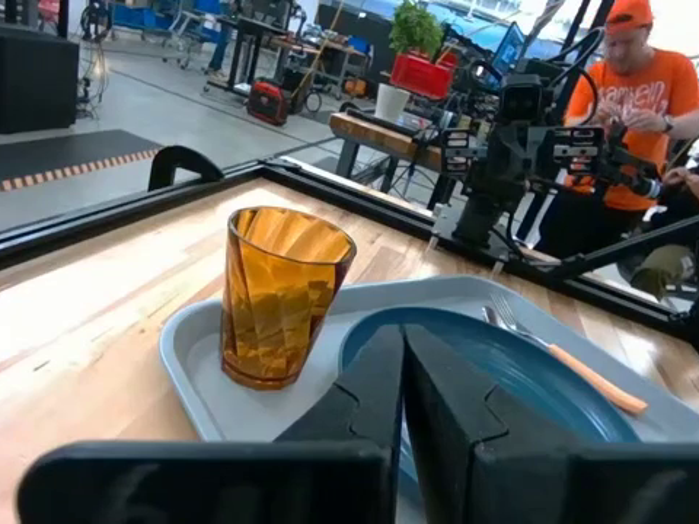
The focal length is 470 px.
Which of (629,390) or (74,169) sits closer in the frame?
(629,390)

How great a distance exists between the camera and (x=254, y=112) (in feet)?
17.848

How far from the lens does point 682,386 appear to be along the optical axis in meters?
0.553

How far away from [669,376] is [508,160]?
13.30 inches

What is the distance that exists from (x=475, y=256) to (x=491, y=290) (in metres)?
0.133

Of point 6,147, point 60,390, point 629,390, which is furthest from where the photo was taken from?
point 6,147

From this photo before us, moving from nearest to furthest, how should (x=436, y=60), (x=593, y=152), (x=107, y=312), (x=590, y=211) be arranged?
(x=107, y=312) → (x=593, y=152) → (x=590, y=211) → (x=436, y=60)

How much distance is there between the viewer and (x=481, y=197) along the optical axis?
28.46 inches

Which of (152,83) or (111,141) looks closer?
(111,141)

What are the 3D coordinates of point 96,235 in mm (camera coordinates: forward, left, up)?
(480, 254, 27)

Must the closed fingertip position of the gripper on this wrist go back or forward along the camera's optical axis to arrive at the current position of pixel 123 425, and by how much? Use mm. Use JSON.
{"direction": "forward", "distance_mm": 179}

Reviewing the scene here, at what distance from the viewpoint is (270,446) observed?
3.5 centimetres

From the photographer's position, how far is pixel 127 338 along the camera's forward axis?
14.13 inches

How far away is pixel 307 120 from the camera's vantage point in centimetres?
598.3

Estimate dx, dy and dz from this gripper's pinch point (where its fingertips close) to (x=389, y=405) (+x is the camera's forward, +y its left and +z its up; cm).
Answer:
(-4.2, 0.8, 0.0)

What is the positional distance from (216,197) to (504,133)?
0.393 m

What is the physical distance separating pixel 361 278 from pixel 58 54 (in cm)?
342.3

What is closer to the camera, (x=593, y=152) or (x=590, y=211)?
(x=593, y=152)

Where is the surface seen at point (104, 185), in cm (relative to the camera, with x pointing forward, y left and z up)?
(269.6, 138.6, 43.2)

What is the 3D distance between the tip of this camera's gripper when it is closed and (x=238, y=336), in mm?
242

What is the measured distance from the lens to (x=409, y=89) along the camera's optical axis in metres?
2.149

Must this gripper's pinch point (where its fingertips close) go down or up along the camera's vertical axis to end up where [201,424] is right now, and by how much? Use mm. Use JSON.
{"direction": "down", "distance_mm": 76}

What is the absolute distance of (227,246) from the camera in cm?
31.0

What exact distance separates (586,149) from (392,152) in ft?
4.227

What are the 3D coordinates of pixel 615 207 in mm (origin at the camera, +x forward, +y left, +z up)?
(1756, -1011, 208)

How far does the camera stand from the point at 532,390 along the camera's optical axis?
0.447 m

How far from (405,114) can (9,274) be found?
193.1 cm
